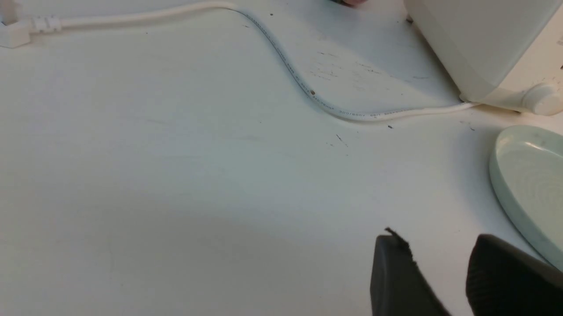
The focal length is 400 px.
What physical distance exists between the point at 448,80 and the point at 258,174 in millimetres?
298

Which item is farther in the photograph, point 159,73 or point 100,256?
point 159,73

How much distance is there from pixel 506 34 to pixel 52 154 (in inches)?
15.01

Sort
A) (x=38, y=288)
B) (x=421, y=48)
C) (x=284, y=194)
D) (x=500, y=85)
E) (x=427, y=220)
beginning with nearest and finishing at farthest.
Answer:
(x=38, y=288), (x=284, y=194), (x=427, y=220), (x=500, y=85), (x=421, y=48)

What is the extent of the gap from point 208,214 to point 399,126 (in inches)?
7.96

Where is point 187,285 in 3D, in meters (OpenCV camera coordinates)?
(-0.046, 0.059, 0.189)

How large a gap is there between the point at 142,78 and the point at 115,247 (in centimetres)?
13.0

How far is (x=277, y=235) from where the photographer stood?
22.7 centimetres

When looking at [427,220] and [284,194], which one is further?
[427,220]

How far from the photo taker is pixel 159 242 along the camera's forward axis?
0.652 ft

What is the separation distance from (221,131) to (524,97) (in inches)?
11.97

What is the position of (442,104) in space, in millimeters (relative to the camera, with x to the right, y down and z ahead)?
(162, -60, 407)

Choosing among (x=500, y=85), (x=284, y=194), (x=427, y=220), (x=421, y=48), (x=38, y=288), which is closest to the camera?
(x=38, y=288)

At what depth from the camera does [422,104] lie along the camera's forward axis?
39.1 centimetres

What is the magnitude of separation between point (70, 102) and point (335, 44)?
26.2cm

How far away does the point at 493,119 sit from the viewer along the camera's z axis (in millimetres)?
423

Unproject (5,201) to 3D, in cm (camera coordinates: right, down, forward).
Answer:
(-12.9, 1.8, 18.4)

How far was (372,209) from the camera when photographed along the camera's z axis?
0.268 m

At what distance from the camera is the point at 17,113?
21.8cm

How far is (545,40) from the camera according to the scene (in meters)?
0.343

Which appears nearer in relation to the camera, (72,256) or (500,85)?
(72,256)

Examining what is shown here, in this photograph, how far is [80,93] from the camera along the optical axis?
24.3 centimetres

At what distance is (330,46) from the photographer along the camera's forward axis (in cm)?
40.0
